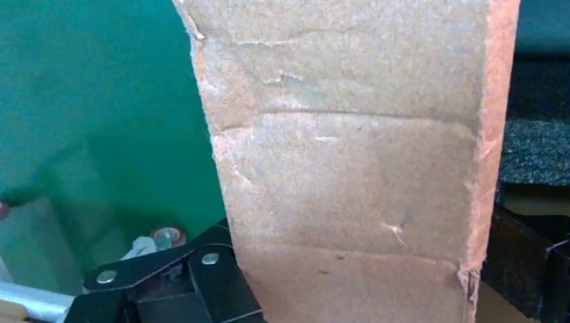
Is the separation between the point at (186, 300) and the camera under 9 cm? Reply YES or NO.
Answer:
NO
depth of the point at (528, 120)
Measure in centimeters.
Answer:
24.5 cm
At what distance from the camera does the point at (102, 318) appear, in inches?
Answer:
4.2 in
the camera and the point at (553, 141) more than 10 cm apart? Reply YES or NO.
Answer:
YES
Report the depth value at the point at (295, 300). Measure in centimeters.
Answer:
13.0 cm
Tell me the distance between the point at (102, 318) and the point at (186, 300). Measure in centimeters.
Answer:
2.0 cm
